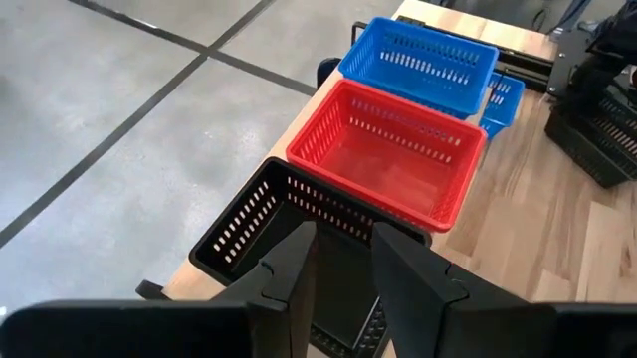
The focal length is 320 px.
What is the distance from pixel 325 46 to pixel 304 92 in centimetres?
44.2

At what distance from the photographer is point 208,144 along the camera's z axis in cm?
167.4

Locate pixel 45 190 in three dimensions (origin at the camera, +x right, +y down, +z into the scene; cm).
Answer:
(-135.0, 4.2, 156.1)

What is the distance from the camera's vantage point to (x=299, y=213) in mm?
329

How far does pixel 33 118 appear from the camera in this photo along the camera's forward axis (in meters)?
1.820

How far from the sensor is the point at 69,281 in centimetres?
131.6

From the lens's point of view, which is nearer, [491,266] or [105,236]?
[491,266]

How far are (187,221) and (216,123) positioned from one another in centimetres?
58.4

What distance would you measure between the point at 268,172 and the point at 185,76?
1.948 m

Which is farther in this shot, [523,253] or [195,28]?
[195,28]

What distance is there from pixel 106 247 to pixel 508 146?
1.549 m

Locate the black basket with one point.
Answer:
(298,215)

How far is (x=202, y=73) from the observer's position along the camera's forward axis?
1975 mm

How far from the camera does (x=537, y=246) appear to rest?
45.4 centimetres

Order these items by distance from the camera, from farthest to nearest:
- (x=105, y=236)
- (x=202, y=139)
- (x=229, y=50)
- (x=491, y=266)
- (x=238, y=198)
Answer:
(x=229, y=50) > (x=202, y=139) > (x=105, y=236) > (x=491, y=266) > (x=238, y=198)

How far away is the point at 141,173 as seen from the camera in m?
1.592

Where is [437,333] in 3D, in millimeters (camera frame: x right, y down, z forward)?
(23, 30, 62)

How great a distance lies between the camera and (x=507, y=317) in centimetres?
4.3
